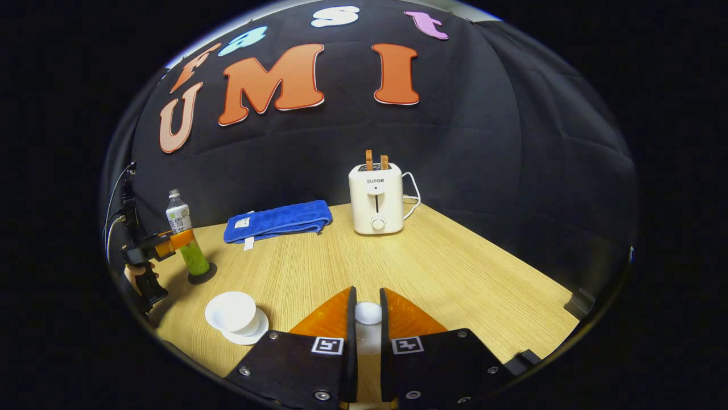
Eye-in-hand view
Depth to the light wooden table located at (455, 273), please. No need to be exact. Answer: 11 in
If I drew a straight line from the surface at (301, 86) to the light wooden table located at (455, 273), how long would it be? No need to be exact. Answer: 28 in
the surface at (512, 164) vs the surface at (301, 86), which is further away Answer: the surface at (512, 164)
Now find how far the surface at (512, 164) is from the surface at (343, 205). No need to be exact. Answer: 29 in
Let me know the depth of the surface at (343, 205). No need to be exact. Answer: 27 in
